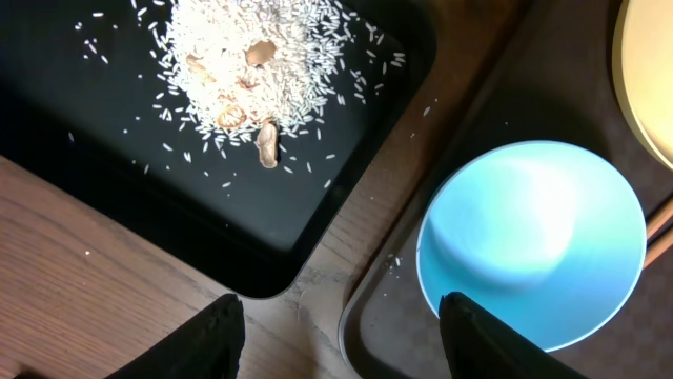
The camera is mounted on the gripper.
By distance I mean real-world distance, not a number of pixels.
how far the spot at pixel 551,73 from the spot at pixel 328,172
Answer in a sentence.

In the real scene, the spot at pixel 551,73 and the spot at pixel 328,172 are separated by 0.152 meters, point to point.

depth of the spot at pixel 31,77
Use a full sentence.

The distance between the camera and the spot at pixel 31,77 comes out to 0.222 meters.

Looking at this photo, what's the depth of the spot at pixel 555,28? Answer in a sentence.

By my estimate, the spot at pixel 555,28 is 0.204 meters from the camera.

For my depth test, please say which of the spot at pixel 551,73 and the spot at pixel 56,204 is the farther object. Answer in a sentence.

Of the two, the spot at pixel 551,73 and the spot at pixel 56,204, the farther is the spot at pixel 56,204.

Given 0.1 meters, is the spot at pixel 183,28 nearer the camera than that? True or false?

false

